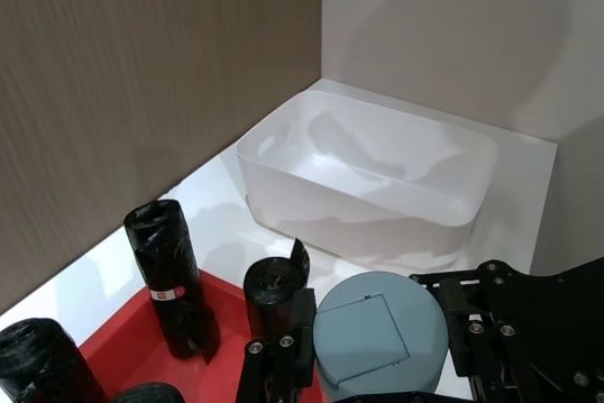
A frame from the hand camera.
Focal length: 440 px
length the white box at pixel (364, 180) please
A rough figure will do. 33 centimetres.
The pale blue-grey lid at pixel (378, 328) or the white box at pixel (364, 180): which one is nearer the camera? The pale blue-grey lid.
